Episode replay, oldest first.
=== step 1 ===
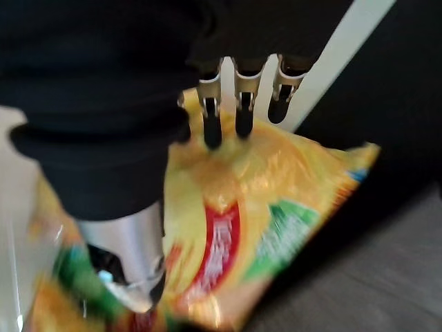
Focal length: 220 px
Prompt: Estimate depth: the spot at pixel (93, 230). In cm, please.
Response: 6.4

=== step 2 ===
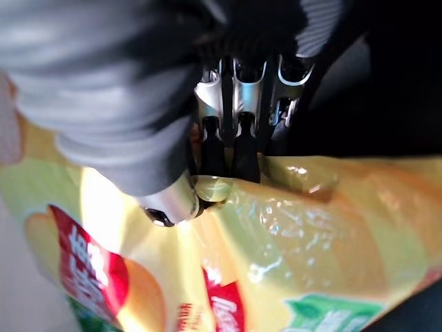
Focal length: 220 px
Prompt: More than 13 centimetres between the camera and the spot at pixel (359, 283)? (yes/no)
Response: no

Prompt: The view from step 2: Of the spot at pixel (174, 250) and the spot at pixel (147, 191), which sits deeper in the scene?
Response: spot at pixel (174, 250)

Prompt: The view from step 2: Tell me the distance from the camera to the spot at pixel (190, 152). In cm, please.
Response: 9.4

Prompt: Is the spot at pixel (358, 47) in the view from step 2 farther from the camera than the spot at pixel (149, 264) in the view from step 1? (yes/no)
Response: yes

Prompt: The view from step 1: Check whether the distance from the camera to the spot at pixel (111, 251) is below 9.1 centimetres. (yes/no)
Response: yes

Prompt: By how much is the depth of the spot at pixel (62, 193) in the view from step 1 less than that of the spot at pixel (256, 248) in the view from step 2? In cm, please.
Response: 2.8

